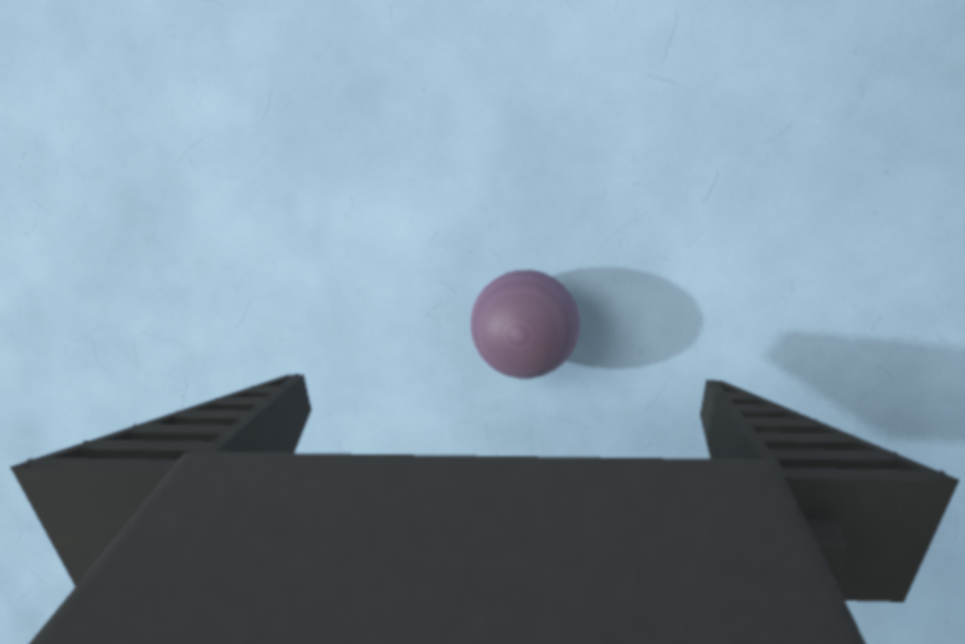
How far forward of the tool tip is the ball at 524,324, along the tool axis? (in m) 0.049
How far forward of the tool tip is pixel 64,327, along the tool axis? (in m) 0.098
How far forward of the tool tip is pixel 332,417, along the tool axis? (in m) 0.078
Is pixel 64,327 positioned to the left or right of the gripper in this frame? left
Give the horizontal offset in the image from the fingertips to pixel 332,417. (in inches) 3.2 to the left
